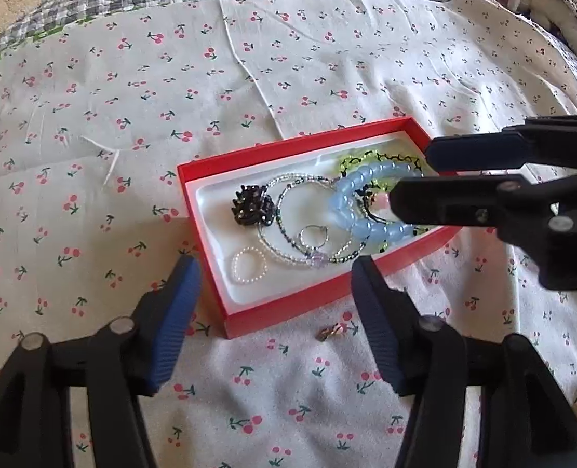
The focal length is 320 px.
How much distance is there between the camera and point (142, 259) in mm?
188

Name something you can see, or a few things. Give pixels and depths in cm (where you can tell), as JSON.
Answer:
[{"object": "small pearl ring", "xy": [248, 266]}, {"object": "cherry-print sheet", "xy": [79, 147], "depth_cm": 21.5}]

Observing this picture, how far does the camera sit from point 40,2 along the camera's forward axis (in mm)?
260

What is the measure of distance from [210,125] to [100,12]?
0.23m

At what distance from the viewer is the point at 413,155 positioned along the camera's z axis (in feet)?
0.72

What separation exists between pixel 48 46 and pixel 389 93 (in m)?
0.38

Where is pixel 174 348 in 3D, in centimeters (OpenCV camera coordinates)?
(-3.3, 3.5, 8.7)

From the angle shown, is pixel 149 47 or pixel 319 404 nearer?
pixel 319 404

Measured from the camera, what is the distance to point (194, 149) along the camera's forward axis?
9.50 inches

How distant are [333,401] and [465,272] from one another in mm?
140

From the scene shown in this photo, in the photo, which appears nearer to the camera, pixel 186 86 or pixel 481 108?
pixel 186 86

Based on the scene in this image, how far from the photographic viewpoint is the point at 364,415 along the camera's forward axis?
172 mm

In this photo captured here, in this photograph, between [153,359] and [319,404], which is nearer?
[153,359]

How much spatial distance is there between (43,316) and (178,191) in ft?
0.44

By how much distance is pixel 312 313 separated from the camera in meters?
0.20

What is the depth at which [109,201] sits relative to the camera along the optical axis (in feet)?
0.66

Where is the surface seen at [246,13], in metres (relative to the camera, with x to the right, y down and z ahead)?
(-0.047, -0.253, 0.303)

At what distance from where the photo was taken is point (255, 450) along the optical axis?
152 millimetres
